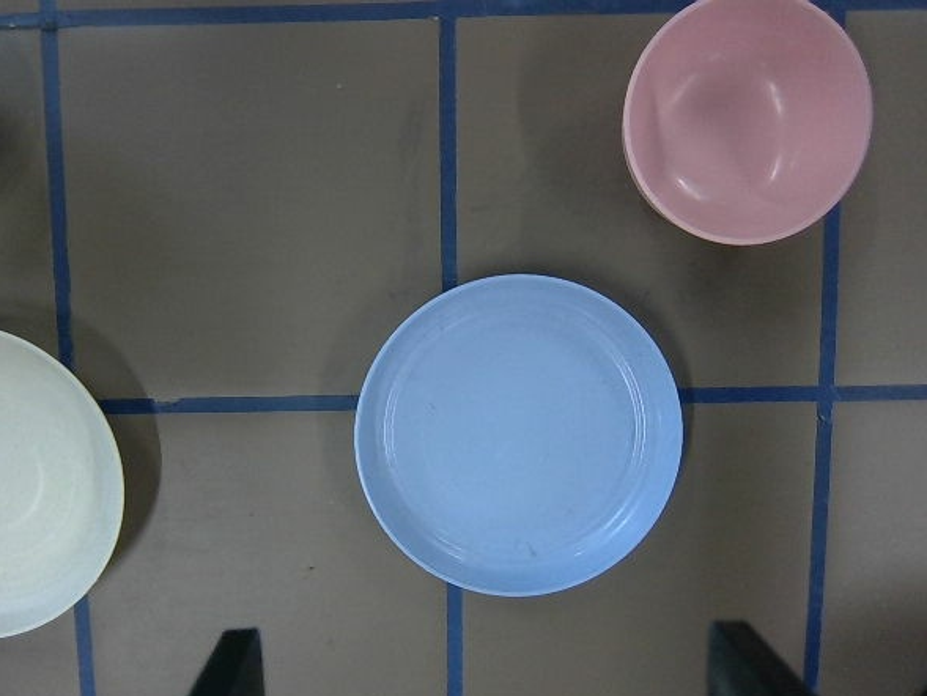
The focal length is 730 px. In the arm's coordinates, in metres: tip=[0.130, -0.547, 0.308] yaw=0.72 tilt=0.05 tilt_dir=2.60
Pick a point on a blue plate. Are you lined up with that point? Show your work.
Blue plate: pixel (518, 433)
Spot straight below the gripper: (454, 444)
Offset right in the image ~ 0.041 m
Offset up in the image ~ 0.006 m
Image right, in the arm's axes = (cos(yaw), sin(yaw)) = (cos(0.72), sin(0.72)) = (0.752, 0.659)
Image up, in the arm's axes = (-sin(yaw), cos(yaw)) = (-0.659, 0.752)
Move = offset right * image right + offset up * image up = 0.041 * (0.752, 0.659) + 0.006 * (-0.659, 0.752) = (0.027, 0.032) m
New position = tip + move = (0.130, -0.547) + (0.027, 0.032) = (0.157, -0.515) m
Distance to move = sqrt(0.027**2 + 0.032**2) = 0.042 m
Lined up (within 0.02 m)? 0.042 >= 0.02, so no
